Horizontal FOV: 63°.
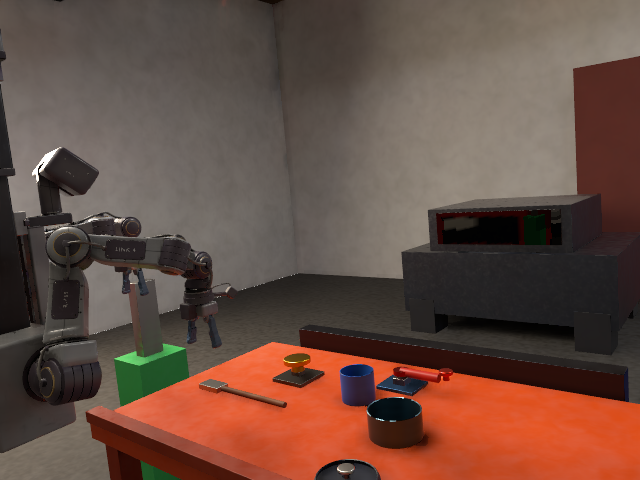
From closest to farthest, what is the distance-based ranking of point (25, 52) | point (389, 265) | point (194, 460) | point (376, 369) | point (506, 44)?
point (194, 460) < point (376, 369) < point (25, 52) < point (506, 44) < point (389, 265)

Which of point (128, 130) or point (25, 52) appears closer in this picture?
point (25, 52)

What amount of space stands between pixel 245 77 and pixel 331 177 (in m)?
1.844

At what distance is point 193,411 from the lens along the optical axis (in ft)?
4.512

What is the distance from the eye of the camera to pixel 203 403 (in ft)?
4.662

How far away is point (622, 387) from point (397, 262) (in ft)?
19.241

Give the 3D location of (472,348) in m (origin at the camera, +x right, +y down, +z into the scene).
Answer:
(0.432, 0.307, 1.486)

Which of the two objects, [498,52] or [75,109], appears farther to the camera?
[498,52]

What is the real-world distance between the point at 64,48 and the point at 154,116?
1173 millimetres

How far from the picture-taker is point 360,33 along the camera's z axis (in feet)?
22.710

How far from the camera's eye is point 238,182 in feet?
23.793

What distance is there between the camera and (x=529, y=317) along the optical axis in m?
4.060

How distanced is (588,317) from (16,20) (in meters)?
5.662

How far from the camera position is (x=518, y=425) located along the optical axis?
1150 mm

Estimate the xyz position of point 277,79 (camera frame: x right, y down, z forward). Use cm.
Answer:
(-63.7, -240.4, 786.1)

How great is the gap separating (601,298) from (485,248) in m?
0.918

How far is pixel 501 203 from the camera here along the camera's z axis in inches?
177.58

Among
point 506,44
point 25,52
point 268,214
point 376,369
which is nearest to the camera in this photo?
point 376,369

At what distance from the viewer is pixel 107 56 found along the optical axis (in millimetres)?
5747

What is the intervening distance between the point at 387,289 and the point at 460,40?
3.070 meters

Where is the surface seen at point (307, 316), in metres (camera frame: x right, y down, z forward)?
(-0.132, 0.810, 5.556)

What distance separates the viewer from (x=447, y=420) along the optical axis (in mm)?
1202

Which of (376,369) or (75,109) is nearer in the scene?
(376,369)
